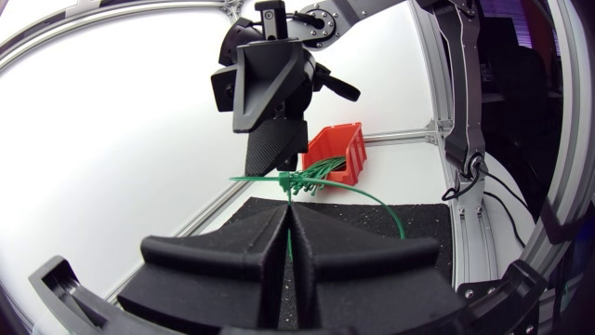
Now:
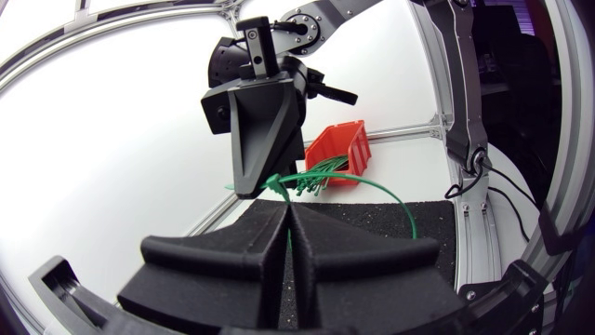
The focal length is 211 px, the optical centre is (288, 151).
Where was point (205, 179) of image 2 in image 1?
[200, 174]
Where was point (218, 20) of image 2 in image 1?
[219, 15]
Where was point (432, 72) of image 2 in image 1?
[431, 78]
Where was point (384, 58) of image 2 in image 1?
[384, 62]
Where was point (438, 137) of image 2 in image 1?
[433, 142]
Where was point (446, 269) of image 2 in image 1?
[444, 269]
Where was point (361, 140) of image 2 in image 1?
[358, 142]
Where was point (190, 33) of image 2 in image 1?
[191, 27]
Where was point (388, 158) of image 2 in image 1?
[383, 161]
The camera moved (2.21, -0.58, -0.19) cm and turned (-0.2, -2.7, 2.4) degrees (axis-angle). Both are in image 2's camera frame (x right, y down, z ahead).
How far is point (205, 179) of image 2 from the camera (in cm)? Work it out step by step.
In image 1: (200, 174)
Lens distortion: too large to triangulate
Depth by eye ≈ 70.0 cm
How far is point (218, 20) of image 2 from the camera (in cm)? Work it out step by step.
In image 1: (219, 15)
Lens distortion: too large to triangulate
Depth by eye ≈ 77.6 cm
